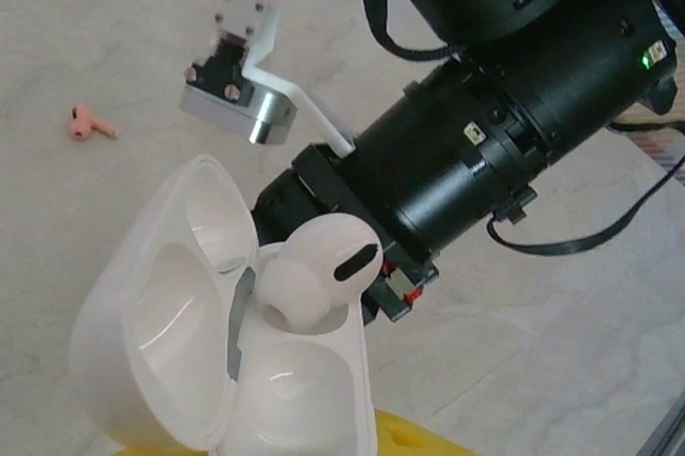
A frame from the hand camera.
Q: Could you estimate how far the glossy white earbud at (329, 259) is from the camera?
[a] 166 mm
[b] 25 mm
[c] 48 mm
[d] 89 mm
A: [d] 89 mm
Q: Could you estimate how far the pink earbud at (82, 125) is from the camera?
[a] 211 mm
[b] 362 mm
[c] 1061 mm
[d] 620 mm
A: [b] 362 mm
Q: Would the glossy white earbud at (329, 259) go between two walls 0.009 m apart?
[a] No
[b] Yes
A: [a] No
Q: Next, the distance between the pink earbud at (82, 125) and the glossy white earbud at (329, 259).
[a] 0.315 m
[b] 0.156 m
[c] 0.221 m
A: [a] 0.315 m
